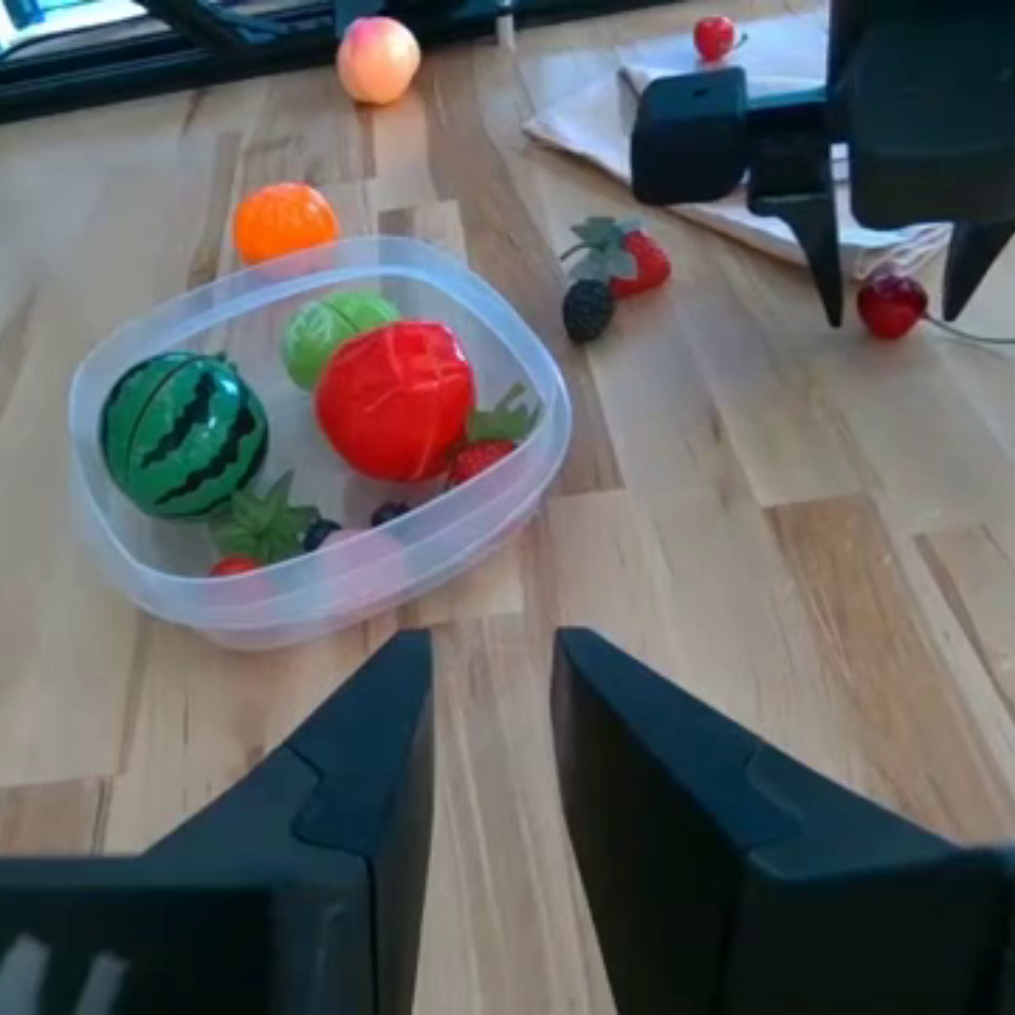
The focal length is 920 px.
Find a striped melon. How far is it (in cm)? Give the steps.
Location: (181, 424)
Edges: (107, 472), (258, 397)
Span in the image = √((258 - 107)² + (472 - 397)²) = 169 px
Real span ≈ 5.7 cm
Distance = focal length · real span / span in the image = 920 · 5.7 / 169 = 31.0 cm
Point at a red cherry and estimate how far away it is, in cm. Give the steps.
Location: (895, 303)
Edges: (865, 279), (915, 328)
Span in the image = √((915 - 865)² + (328 - 279)²) = 70 px
Real span ≈ 2.8 cm
Distance = focal length · real span / span in the image = 920 · 2.8 / 70 = 36.8 cm
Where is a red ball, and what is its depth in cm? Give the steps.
Location: (396, 398)
Edges: (314, 403), (475, 403)
Span in the image = 475 - 314 = 161 px
Real span ≈ 5.6 cm
Distance = focal length · real span / span in the image = 920 · 5.6 / 161 = 32.0 cm
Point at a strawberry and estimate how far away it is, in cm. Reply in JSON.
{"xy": [632, 260], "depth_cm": 39.3}
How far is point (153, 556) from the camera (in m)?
0.33
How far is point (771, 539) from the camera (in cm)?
30.6
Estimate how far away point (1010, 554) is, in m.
0.29
